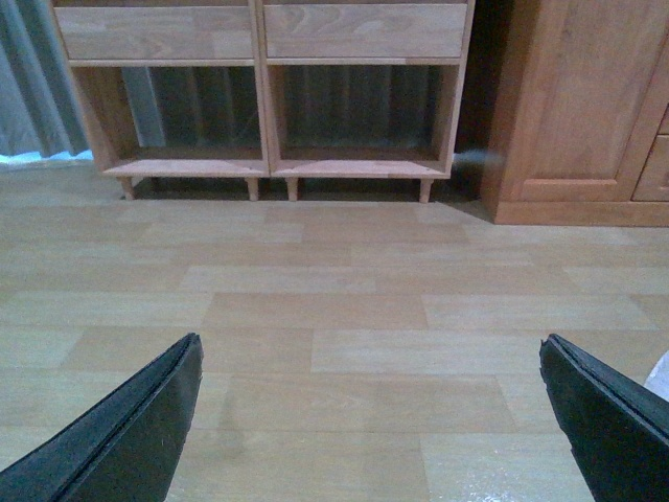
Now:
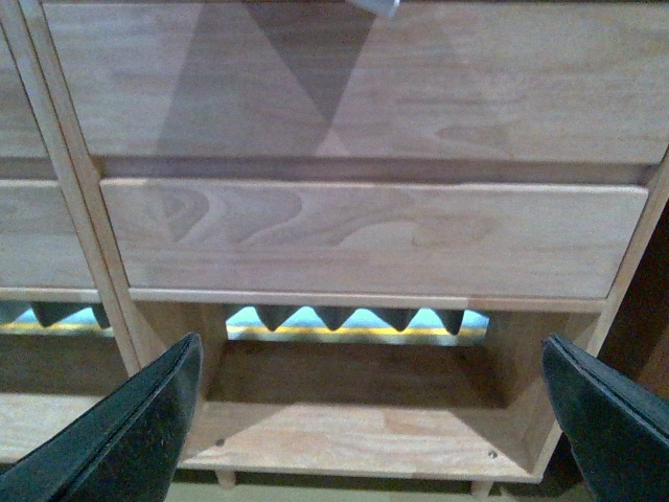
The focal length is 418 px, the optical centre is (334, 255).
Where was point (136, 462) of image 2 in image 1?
on the gripper
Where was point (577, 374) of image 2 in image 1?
on the gripper
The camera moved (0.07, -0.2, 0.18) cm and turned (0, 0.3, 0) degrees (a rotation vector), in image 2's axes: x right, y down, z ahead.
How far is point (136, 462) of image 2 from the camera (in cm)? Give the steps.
Same point in image 1: it moves with the camera, so can't triangulate
Depth by eye ≈ 7.4 cm
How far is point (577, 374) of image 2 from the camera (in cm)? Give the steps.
Same point in image 1: it moves with the camera, so can't triangulate
Depth by eye ≈ 8.6 cm
